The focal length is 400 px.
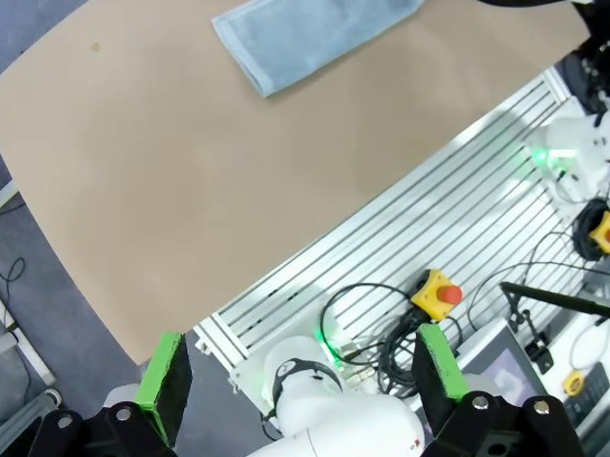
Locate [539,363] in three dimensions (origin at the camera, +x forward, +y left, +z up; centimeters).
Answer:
(81.9, -56.0, -32.2)

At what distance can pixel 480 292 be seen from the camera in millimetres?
845

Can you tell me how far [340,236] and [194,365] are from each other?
1037 mm

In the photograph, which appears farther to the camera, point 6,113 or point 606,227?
point 606,227

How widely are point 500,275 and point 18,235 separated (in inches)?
68.42

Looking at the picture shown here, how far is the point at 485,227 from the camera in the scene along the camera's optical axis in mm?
839

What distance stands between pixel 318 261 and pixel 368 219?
13.1 centimetres

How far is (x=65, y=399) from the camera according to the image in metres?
1.454

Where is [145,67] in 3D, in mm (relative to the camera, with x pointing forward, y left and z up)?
(609, 267, 271)

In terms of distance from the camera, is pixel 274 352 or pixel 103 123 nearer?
pixel 103 123

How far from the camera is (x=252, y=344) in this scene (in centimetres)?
79.3

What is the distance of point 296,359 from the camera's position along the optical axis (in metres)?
0.684

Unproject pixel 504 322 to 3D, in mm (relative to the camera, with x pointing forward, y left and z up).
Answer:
(790, -432, -203)

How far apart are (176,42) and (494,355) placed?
883 millimetres

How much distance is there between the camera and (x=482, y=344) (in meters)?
0.788

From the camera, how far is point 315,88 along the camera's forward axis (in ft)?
2.112

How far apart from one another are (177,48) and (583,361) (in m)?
1.172

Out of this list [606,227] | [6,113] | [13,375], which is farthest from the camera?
[13,375]

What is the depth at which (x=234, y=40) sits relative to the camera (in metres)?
0.624

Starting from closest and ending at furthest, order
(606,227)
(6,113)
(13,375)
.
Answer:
(6,113) < (606,227) < (13,375)

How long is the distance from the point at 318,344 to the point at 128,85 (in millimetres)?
586

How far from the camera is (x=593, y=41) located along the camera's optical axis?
1.583 meters

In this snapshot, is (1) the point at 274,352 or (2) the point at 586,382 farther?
(2) the point at 586,382
